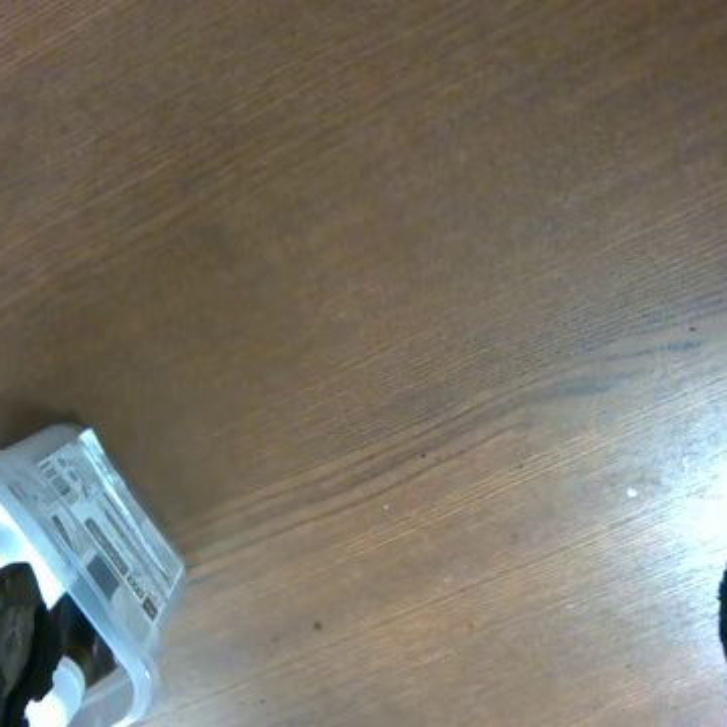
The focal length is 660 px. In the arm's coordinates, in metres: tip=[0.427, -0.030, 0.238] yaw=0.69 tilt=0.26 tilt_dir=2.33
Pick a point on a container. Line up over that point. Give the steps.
Container: pixel (51, 477)
Going straight down, the gripper lands at: (369, 347)
Gap right in the image ≈ -0.137 m
Gap up in the image ≈ -0.049 m
Image right, in the arm's axes = (cos(yaw), sin(yaw)) = (cos(0.69), sin(0.69)) = (0.771, 0.637)
Image up, in the arm's axes = (-sin(yaw), cos(yaw)) = (-0.637, 0.771)
Move = gap right × image right + gap up × image up = -0.137 × (0.771, 0.637) + (-0.049) × (-0.637, 0.771) = (-0.074, -0.125) m
Target = tip + move = (0.427, -0.030) + (-0.074, -0.125) = (0.353, -0.155) m
Length of the move = √((-0.074)² + (-0.125)²) = 0.145 m
Lined up already (within 0.02 m)? 0.145 ≥ 0.02, so no
